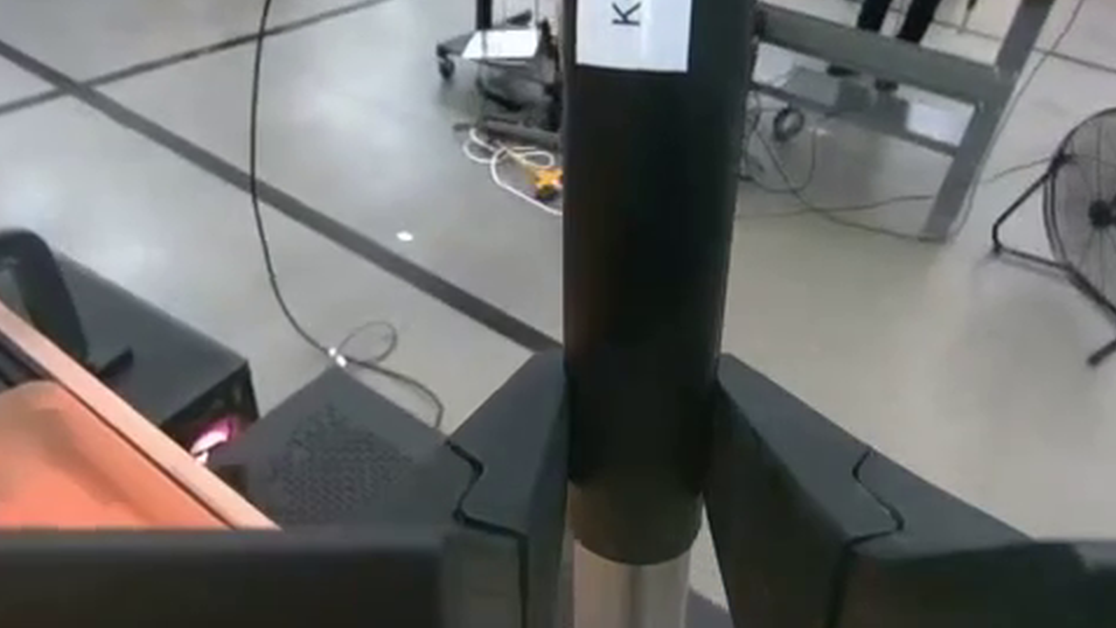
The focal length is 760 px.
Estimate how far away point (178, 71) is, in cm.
287.3
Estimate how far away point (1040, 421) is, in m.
1.806
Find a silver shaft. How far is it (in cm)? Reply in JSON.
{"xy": [631, 596], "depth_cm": 9.9}
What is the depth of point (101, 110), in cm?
259.7
